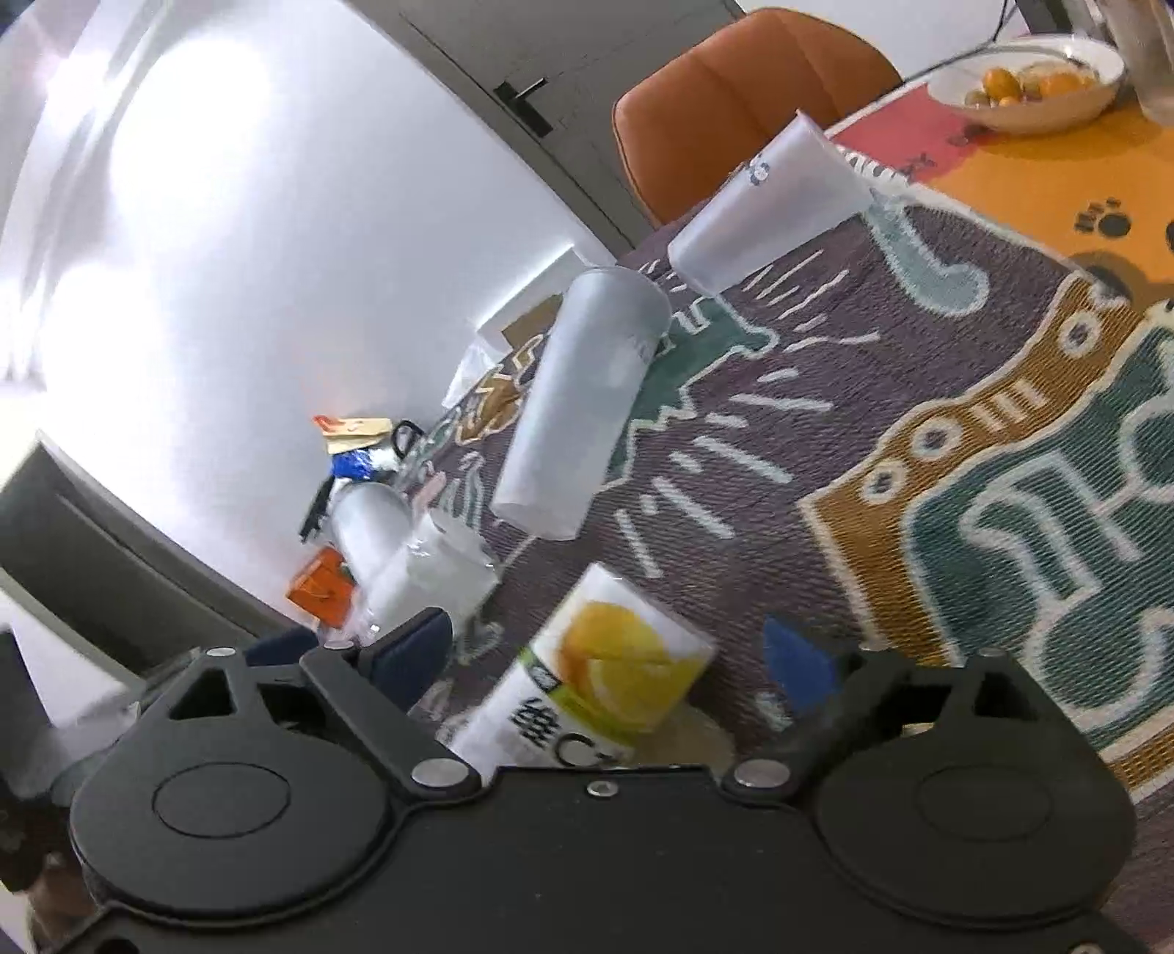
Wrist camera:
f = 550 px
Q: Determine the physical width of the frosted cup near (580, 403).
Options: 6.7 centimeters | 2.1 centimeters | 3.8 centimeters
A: 6.7 centimeters
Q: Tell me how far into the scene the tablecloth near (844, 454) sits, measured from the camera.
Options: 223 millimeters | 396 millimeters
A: 223 millimeters
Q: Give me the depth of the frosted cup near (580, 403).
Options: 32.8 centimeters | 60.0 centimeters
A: 32.8 centimeters
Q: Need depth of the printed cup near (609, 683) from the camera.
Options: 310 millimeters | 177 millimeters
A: 177 millimeters
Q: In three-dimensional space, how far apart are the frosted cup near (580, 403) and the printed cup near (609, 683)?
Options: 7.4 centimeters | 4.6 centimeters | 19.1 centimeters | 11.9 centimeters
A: 19.1 centimeters
